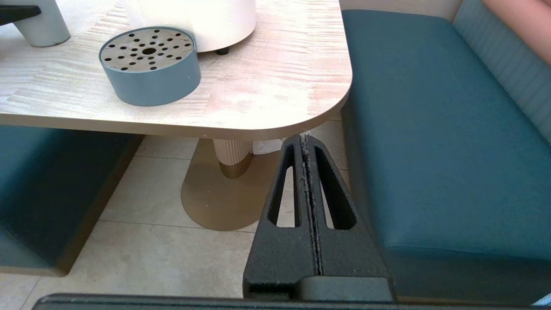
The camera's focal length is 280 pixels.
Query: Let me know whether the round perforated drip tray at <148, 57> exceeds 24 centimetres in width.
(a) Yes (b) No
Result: b
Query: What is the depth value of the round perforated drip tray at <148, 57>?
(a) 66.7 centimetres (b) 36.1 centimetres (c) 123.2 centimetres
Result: b
